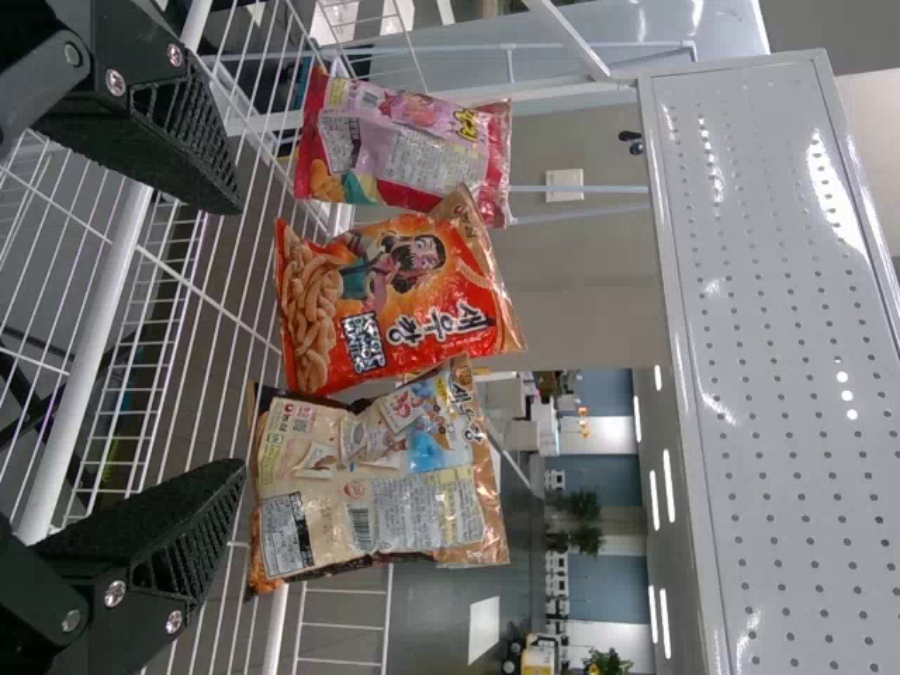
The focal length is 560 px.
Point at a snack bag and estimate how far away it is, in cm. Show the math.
Pixel: (376, 146)
Edge pixels: (303, 132), (508, 164)
Size in pixels = sqrt((508 - 303)^2 + (164 - 132)^2) = 207 px
Physical size: about 21.1 cm
Distance from the camera = focal length * physical size / size in pixels = 560 * 21.1 / 207 = 57.1 cm
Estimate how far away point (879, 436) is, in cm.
42.9
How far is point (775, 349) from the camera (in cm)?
47.0
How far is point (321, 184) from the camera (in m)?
0.535
